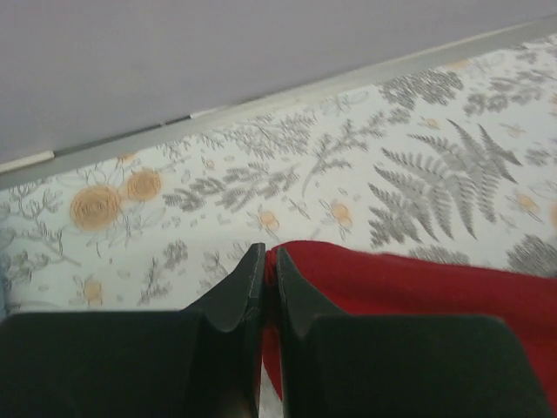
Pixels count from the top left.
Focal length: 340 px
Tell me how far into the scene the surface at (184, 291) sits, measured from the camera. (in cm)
around 24.7cm
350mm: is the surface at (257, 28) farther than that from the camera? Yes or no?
no
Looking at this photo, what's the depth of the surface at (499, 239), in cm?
around 26.5cm
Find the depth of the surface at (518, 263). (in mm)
around 258mm
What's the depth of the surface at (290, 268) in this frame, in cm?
around 11.3cm
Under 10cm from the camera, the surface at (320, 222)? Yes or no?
no
